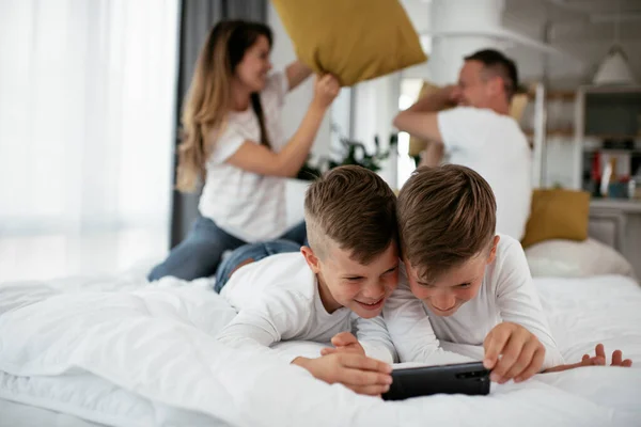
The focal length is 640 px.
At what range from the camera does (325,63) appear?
2.08m

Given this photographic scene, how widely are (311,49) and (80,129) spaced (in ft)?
3.74

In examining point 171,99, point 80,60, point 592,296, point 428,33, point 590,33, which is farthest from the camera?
point 590,33

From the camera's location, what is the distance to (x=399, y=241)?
3.58 feet

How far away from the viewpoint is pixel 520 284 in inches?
45.2

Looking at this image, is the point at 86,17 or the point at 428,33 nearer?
the point at 86,17

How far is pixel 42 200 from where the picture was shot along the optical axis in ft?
8.22

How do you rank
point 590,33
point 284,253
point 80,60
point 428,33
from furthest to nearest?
point 590,33 → point 428,33 → point 80,60 → point 284,253

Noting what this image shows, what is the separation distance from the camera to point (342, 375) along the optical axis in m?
0.86

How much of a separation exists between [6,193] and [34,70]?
475mm

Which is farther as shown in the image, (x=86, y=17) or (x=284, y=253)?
(x=86, y=17)

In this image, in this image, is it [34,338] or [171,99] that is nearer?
[34,338]

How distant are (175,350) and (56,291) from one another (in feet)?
2.54

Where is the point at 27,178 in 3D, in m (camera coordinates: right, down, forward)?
(-1.12, -0.13, 2.42)

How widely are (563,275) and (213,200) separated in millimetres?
1358

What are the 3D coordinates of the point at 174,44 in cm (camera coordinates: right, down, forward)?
(-73, -85, 318)

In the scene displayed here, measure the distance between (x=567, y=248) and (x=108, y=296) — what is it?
197cm

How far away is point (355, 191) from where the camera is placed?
1.10 m

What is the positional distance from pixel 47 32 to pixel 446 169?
199cm

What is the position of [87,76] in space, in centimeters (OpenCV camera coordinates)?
(-97, -57, 264)

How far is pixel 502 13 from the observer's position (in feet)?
13.7

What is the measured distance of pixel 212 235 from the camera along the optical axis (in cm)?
215

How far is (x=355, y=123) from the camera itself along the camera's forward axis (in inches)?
210
